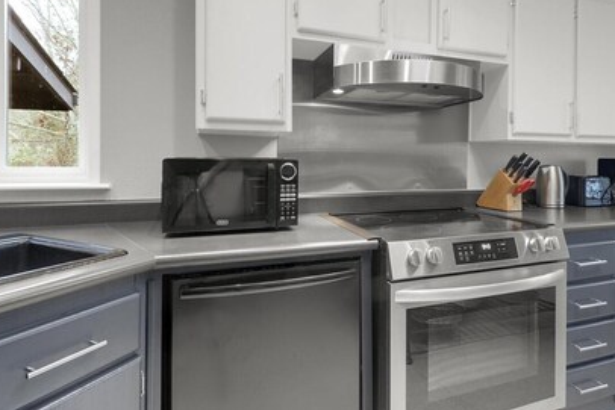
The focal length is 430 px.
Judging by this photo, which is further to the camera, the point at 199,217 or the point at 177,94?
the point at 177,94

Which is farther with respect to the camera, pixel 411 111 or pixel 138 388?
pixel 411 111

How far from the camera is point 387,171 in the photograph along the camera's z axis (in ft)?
7.38

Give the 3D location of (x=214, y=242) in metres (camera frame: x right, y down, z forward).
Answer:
(-0.30, 0.12, 1.45)

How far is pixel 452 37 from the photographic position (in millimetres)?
1904

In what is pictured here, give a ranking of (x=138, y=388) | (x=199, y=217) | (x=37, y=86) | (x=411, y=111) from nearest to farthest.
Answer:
(x=138, y=388) → (x=199, y=217) → (x=37, y=86) → (x=411, y=111)

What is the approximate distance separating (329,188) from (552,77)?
134 cm

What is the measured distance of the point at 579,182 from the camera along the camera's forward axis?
2.48 meters

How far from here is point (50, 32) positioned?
1.86m

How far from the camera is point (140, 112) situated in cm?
189

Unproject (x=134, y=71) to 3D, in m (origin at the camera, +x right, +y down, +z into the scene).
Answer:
(-0.74, -0.58, 1.86)

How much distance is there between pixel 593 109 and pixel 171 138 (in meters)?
2.25

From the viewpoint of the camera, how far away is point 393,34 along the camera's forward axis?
1.82 metres

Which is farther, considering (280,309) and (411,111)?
(411,111)

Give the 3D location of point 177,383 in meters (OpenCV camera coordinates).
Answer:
(-0.36, 0.50, 1.31)

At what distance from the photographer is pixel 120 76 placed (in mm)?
1847

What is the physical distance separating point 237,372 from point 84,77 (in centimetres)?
137

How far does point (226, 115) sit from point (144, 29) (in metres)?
0.59

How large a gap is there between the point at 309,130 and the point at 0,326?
1454 millimetres

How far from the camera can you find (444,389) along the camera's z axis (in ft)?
5.12

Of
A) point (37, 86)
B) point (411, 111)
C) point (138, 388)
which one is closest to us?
point (138, 388)

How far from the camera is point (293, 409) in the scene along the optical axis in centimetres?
143

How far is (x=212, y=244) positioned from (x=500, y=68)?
5.51 feet
